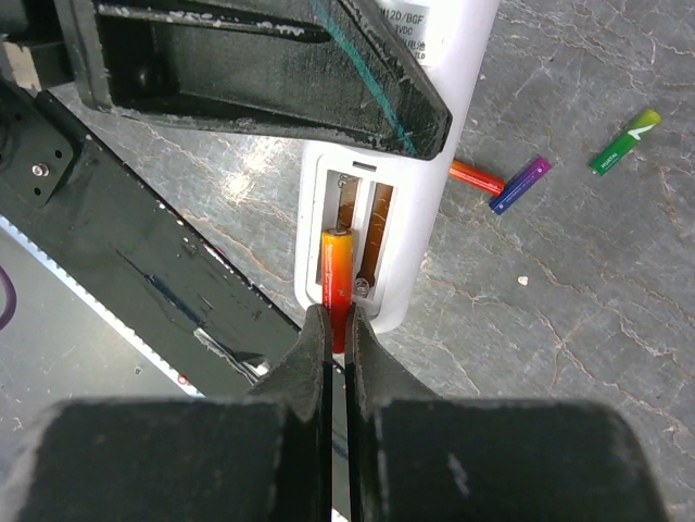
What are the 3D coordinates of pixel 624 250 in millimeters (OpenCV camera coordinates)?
(182, -7, 274)

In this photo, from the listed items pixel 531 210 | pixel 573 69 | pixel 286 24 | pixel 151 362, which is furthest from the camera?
pixel 151 362

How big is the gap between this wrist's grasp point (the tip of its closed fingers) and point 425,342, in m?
0.190

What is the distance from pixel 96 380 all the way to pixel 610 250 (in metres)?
0.447

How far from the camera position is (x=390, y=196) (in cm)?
12.5

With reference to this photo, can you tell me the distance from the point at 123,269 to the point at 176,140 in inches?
4.79

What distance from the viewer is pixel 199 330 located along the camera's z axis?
0.359 m

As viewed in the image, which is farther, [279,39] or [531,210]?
[531,210]

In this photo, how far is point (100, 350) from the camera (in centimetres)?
38.9

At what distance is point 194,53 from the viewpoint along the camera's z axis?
0.103m

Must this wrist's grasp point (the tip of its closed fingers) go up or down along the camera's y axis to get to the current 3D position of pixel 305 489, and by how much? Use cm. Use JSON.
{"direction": "down", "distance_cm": 1.6}

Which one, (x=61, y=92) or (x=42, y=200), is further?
(x=42, y=200)

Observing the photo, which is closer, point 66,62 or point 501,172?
point 66,62

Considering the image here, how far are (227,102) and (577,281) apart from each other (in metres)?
0.264

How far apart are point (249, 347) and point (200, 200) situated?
0.126 meters

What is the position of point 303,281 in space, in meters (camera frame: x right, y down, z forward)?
(-0.015, 0.007, 0.153)

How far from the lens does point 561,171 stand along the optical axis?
26.7cm

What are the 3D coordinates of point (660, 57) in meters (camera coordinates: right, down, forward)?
(0.178, -0.116, 0.238)

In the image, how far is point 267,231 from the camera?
32.0cm

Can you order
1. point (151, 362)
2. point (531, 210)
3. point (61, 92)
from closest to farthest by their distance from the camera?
point (531, 210), point (61, 92), point (151, 362)

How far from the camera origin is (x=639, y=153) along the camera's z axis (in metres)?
0.255

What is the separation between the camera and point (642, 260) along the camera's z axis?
0.274 m

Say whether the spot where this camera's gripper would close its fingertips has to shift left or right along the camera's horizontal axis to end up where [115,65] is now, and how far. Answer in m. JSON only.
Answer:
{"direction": "left", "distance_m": 0.051}

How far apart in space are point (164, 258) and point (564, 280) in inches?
11.90

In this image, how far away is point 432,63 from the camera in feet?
0.319

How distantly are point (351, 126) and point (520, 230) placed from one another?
8.42 inches

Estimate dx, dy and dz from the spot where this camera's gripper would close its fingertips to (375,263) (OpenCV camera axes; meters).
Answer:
(0.012, -0.018, -0.010)
